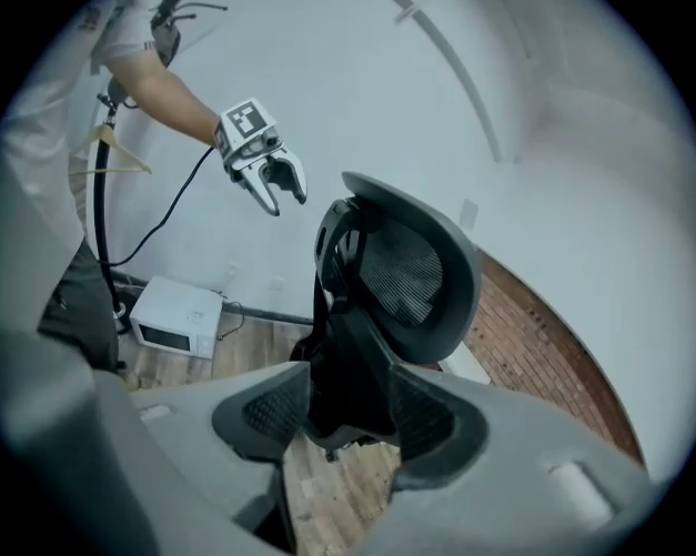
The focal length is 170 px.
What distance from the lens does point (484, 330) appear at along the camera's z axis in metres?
1.167

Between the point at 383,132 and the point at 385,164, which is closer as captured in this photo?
the point at 383,132

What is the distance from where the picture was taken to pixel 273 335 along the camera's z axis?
4.012 ft

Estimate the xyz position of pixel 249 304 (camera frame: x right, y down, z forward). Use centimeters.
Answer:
(-74.8, 20.1, 115.8)

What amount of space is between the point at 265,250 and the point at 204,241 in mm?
360

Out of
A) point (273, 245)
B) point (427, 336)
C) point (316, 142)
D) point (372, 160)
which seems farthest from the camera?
point (273, 245)

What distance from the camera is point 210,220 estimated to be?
2.361 ft

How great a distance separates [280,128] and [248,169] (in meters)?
0.641

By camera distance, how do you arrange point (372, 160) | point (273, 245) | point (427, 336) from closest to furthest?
point (427, 336), point (372, 160), point (273, 245)

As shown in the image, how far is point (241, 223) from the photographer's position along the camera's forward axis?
80.3 centimetres

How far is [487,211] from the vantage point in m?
1.167

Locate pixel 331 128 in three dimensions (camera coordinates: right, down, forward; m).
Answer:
(-0.082, -0.731, 0.658)

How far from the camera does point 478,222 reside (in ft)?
3.962

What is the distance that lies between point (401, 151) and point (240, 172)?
0.960m

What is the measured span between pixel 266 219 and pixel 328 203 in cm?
35.2

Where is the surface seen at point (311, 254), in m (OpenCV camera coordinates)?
(-0.241, -0.154, 1.085)

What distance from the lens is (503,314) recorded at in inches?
41.92

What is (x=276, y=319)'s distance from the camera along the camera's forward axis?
1.327 meters

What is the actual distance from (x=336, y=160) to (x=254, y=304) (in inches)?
44.19

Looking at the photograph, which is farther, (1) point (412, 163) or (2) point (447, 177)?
(2) point (447, 177)

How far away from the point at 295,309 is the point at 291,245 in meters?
0.588

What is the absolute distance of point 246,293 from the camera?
109.1 cm

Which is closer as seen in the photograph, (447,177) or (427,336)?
(427,336)
